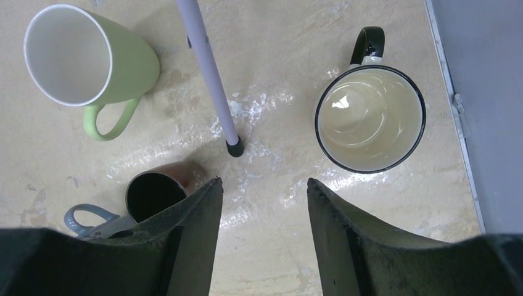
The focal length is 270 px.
Q1. Is the mug at (93, 64) down or up from the handle at (93, 109) as it appears in the image?
A1. up

Q2. Looking at this shot, are the fingertips on the right side of the handle at (93, 109)? (yes/no)
A2. Yes.

Q3. Camera stays still; the mug at (93, 64) moves. Right or left to be horizontally centred?
A3. right

